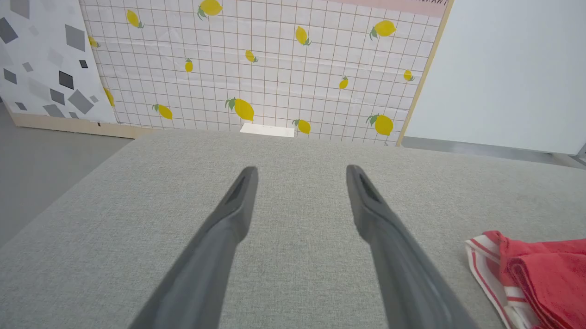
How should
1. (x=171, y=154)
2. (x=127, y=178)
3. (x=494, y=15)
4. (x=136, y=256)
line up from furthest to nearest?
(x=494, y=15)
(x=171, y=154)
(x=127, y=178)
(x=136, y=256)

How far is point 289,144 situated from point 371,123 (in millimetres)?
636

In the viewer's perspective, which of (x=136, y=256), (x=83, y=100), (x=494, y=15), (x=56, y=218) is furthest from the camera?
(x=83, y=100)

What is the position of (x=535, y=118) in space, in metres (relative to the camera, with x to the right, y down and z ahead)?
(1.264, -0.240, 1.106)

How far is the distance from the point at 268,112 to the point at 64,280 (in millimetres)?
817

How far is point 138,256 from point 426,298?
261 mm

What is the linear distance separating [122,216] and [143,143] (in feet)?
0.645

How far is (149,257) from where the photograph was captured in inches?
8.96

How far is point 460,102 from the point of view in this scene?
3.521 ft

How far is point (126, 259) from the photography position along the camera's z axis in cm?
22.4

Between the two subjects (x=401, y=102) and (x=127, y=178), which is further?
(x=401, y=102)

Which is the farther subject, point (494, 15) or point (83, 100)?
point (83, 100)

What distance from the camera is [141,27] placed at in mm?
765

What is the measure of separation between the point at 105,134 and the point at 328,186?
120.3 centimetres

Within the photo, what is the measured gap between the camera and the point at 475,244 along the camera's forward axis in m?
0.233

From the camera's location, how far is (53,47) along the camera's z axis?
0.807 metres

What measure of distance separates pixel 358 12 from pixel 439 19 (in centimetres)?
27.9

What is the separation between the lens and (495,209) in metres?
0.319

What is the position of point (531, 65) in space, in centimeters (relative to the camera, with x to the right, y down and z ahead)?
(109.3, -45.2, 96.1)

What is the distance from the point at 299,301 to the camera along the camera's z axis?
20.4 cm

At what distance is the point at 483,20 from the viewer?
2.846ft

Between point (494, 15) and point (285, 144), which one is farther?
point (494, 15)

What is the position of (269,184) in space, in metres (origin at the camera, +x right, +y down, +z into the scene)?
(-0.034, 0.028, 0.326)
